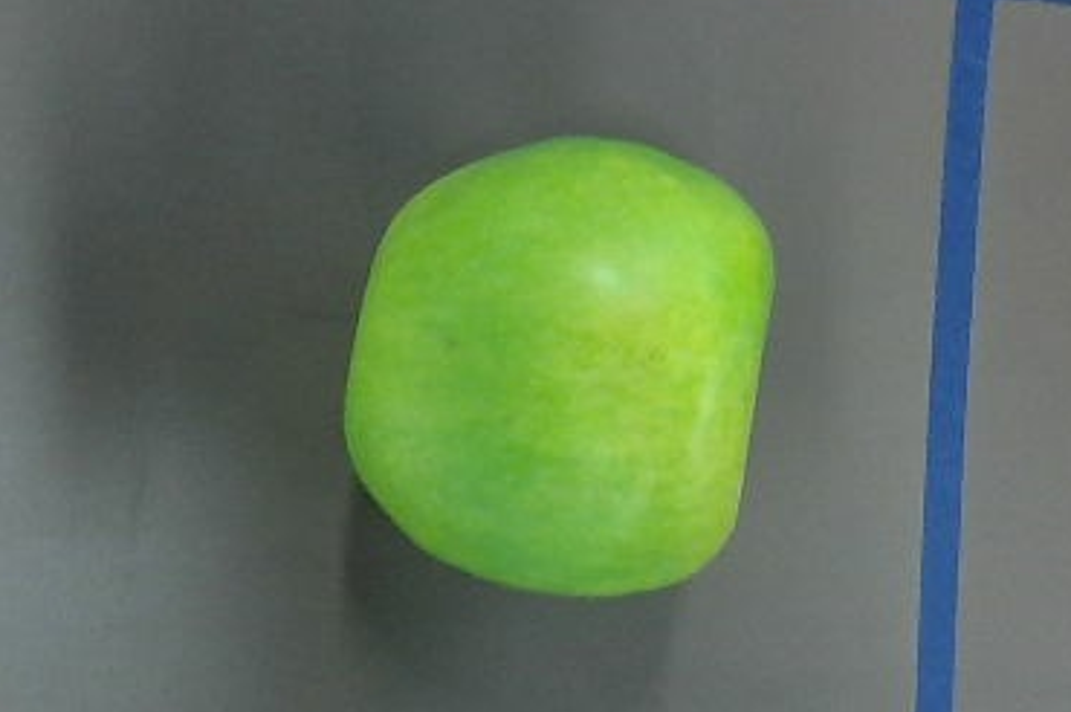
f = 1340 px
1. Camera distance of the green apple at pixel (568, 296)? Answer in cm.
~21.1 cm.
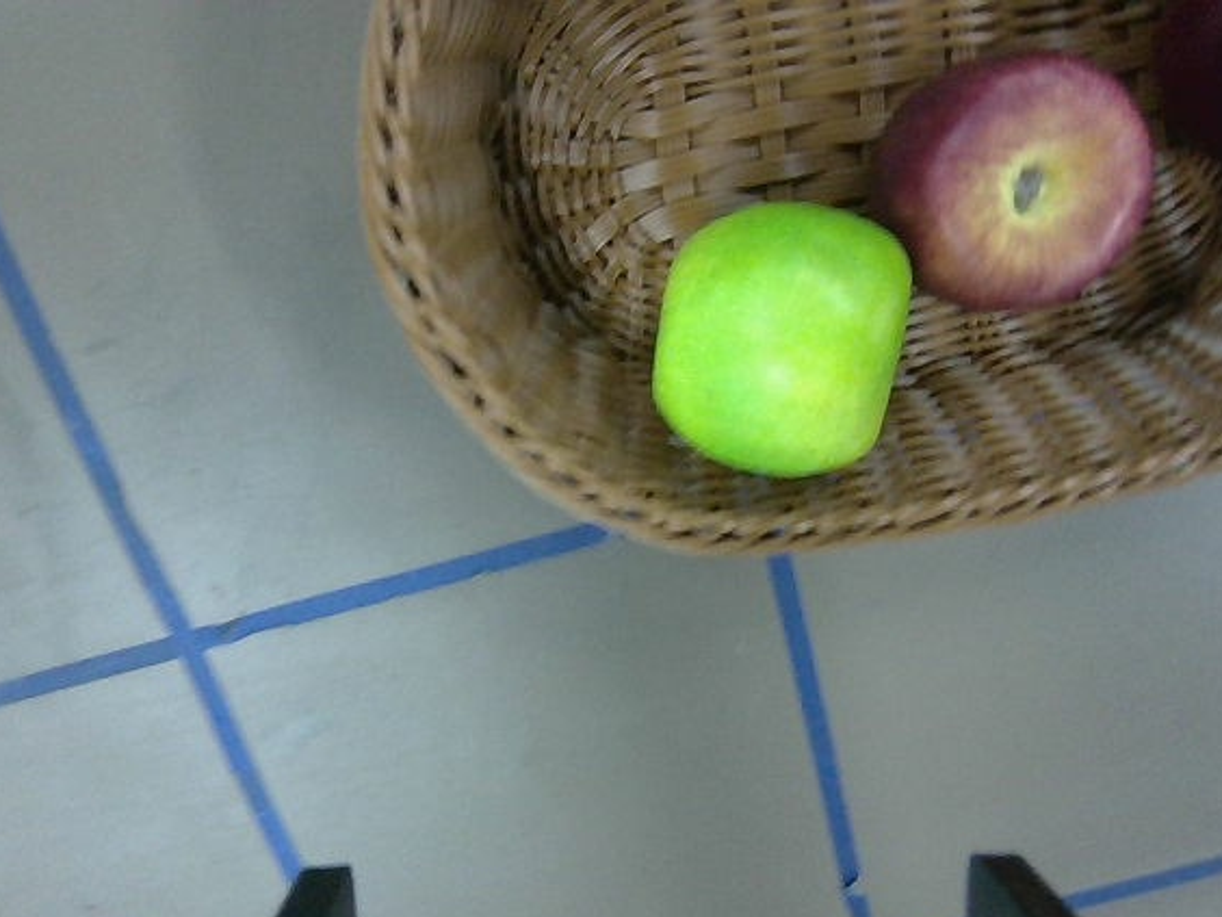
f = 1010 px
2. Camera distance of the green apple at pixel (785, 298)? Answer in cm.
~27.9 cm.
